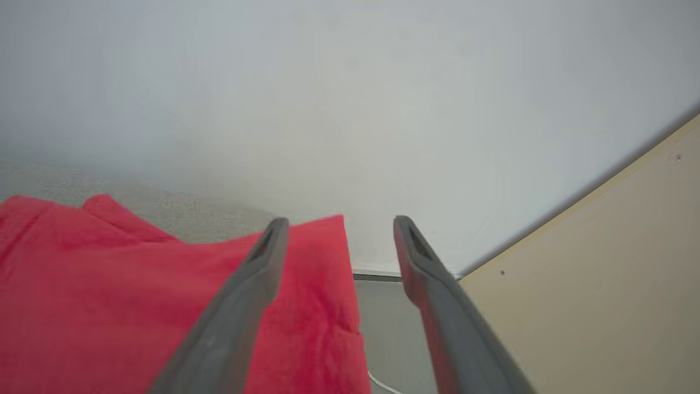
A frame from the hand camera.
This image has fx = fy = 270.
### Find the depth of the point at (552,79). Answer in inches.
The point at (552,79) sits about 15.2 inches away.

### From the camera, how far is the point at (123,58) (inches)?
9.5 inches from the camera.

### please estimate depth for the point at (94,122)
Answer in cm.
I'd say 27.2 centimeters.

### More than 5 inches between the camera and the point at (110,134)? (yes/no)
yes

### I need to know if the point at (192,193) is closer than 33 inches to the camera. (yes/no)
yes

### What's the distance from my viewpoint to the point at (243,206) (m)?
The camera is 0.394 meters from the point at (243,206).

